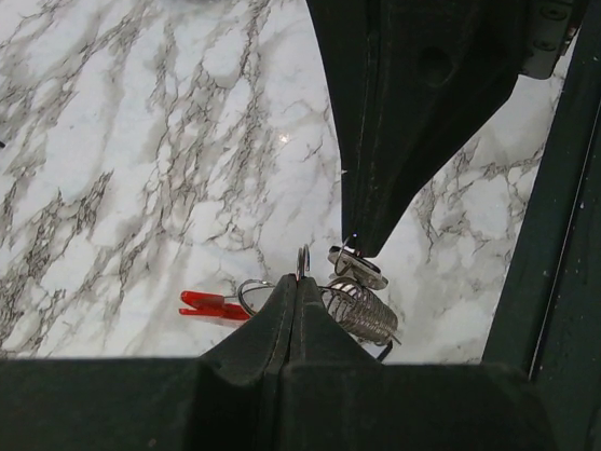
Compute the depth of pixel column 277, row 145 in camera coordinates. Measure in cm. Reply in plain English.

Along the camera's viewing axis, pixel column 277, row 145 is 40.6 cm out.

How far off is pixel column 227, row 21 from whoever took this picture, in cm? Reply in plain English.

The distance from the camera to pixel column 227, row 21 is 47.8 cm.

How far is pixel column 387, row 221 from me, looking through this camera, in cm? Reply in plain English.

Pixel column 387, row 221 lies at roughly 14.4 cm from the camera.

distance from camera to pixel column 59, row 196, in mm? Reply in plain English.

From the viewpoint of this photo, pixel column 59, row 196 is 427 mm away.

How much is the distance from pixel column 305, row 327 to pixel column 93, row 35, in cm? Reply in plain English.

Pixel column 93, row 35 lies at a distance from pixel column 305, row 327 of about 53.8 cm.

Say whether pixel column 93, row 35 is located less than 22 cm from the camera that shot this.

No

